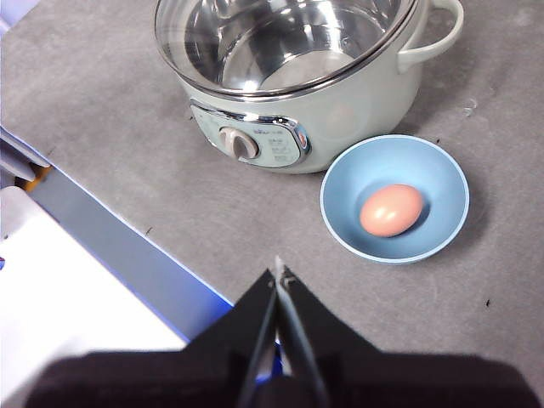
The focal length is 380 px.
Q: For a 10 centimetres opening, is the egg at <392, 210> narrow enough? Answer in JSON.
A: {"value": true}
Q: Camera-to-egg at <392, 210> range? Use cm. Answer in JSON.
A: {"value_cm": 33.9}
Q: quick check: the blue bowl at <380, 161> or the pot at <303, 51> closer to cam? Answer in JSON.
A: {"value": "blue bowl"}
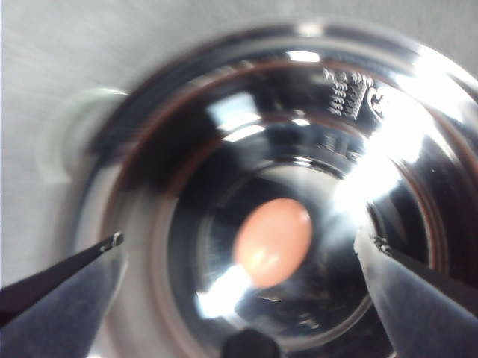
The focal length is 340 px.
Q: Camera-to-egg at <272, 239> range? Use cm. Answer in JSON.
A: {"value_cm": 20.3}
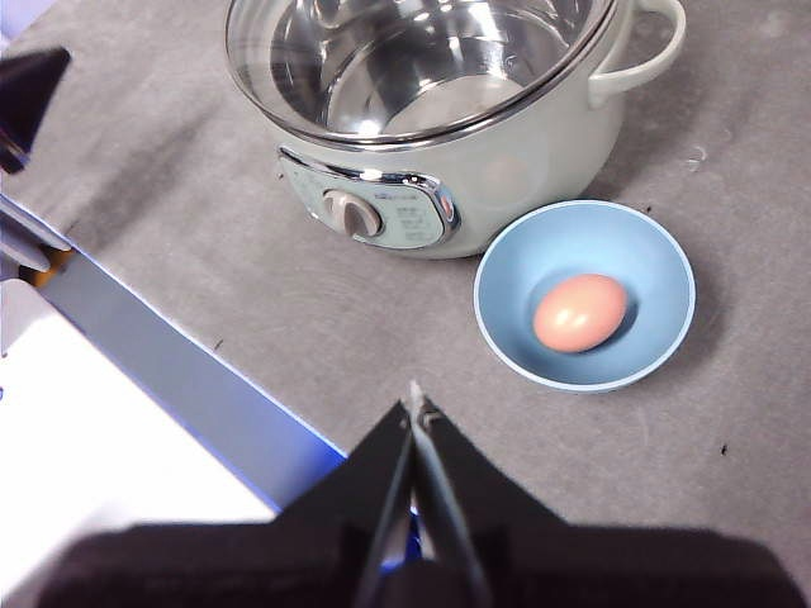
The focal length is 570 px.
Q: Camera-to-lid at <342, 70> range? Use cm. Answer in JSON.
A: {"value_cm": 42.8}
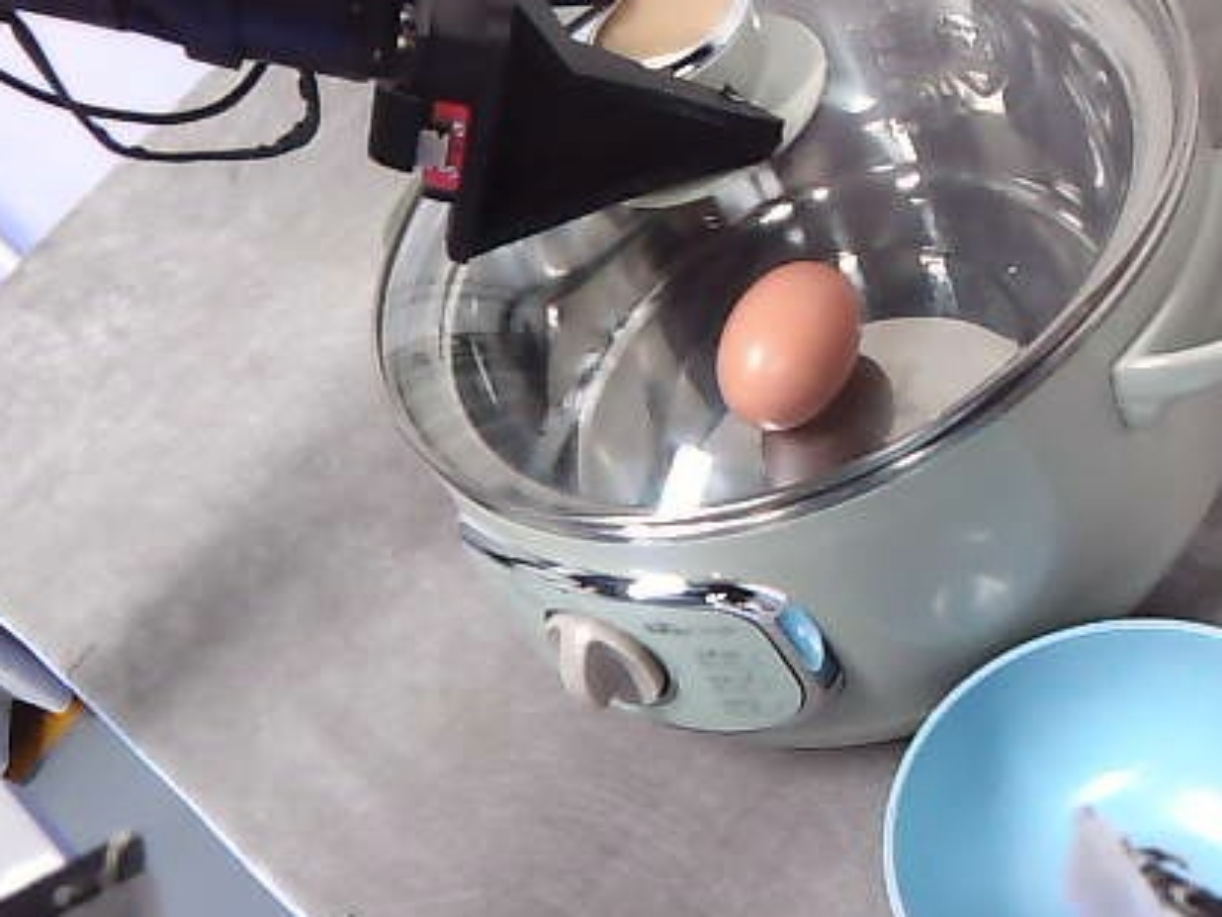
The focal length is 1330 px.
Q: Camera-to-egg at <793, 327> range? Use cm. Answer in JSON.
A: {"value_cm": 41.3}
